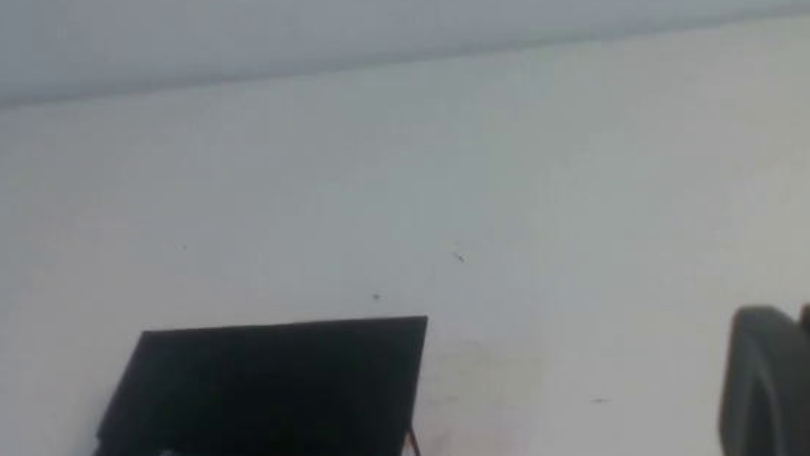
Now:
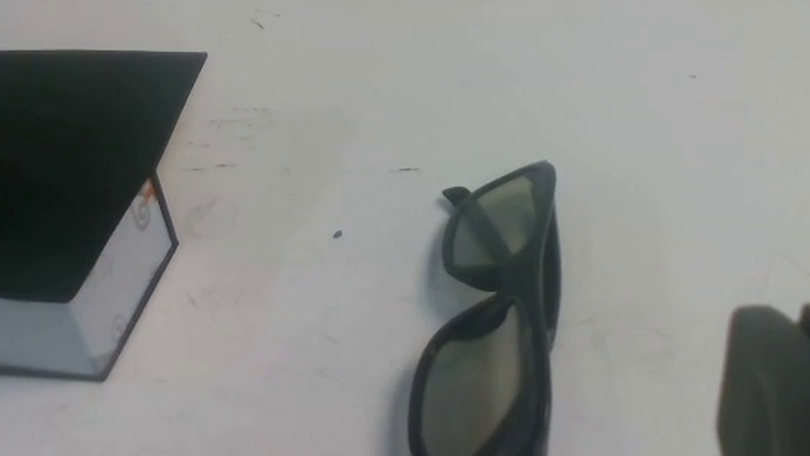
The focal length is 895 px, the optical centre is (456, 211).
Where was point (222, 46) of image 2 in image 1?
[432, 284]
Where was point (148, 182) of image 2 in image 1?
[407, 435]
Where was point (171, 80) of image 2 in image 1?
[407, 341]
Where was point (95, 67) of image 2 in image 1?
[356, 335]
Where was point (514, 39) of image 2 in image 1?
[672, 264]
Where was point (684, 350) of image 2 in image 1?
out of view
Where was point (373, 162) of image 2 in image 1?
[569, 393]
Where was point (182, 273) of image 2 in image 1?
out of view
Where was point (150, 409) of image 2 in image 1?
out of view
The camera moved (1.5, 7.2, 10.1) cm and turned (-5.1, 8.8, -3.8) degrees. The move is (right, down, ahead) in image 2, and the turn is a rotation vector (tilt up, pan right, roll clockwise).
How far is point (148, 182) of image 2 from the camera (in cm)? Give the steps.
In image 1: (407, 435)
Lens distortion: small
With the camera's turn undone = (407, 435) rotated by (5.1, -8.8, 3.8) degrees = (257, 347)
Parallax in y = 347 - 182 = 165 px
Pixels from centre = 347 - 211 = 136 px
Depth = (focal length * move down - pixels from centre * move ahead) / parallax = (895 * 7.2 - 136 * 10.1) / 165 = (6444 - 1373.6) / 165 = 5070.4 / 165 = 30.7 cm
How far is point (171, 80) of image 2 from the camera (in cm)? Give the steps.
In image 1: (407, 341)
Lens distortion: small
With the camera's turn undone = (407, 341) rotated by (5.1, -8.8, 3.8) degrees = (262, 254)
Parallax in y = 254 - 80 = 174 px
Pixels from centre = 254 - 211 = 43 px
Depth = (focal length * move down - pixels from centre * move ahead) / parallax = (895 * 7.2 - 43 * 10.1) / 174 = (6444 - 434.3) / 174 = 6009.7 / 174 = 34.5 cm
